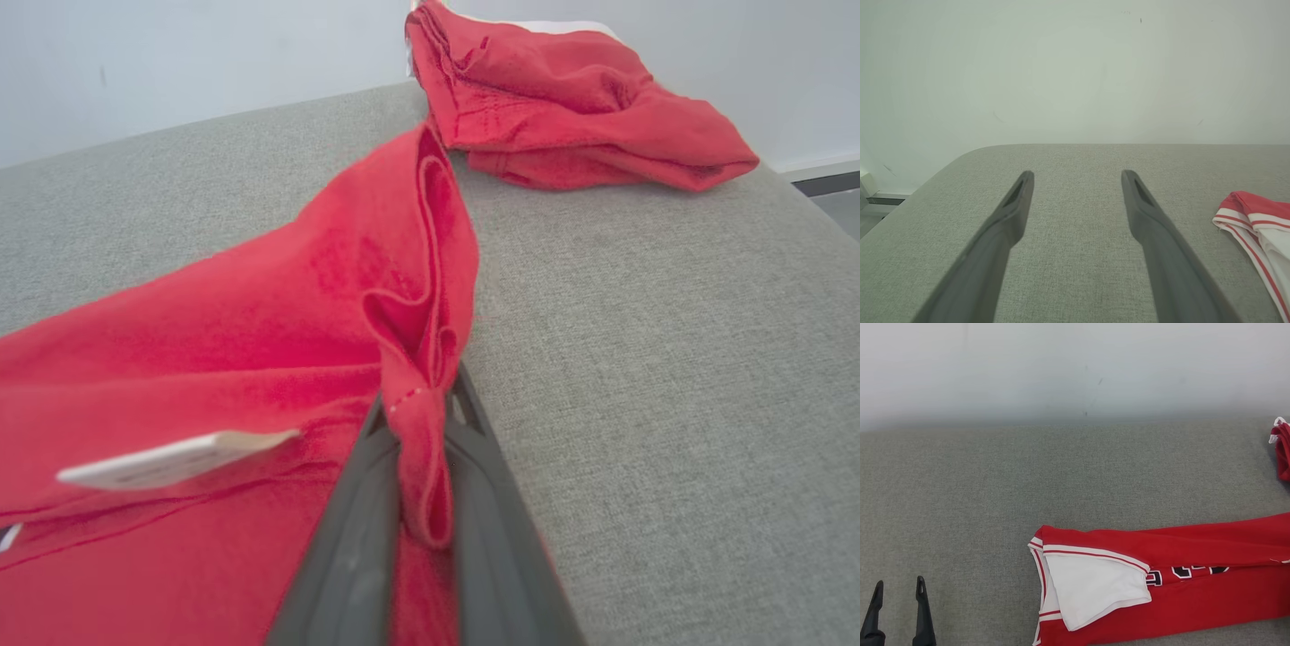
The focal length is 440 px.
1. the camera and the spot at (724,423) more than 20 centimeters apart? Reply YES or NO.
NO
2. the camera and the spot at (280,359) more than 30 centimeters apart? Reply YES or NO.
NO
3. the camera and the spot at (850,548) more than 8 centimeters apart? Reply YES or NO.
YES
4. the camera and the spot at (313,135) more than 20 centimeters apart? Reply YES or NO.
YES
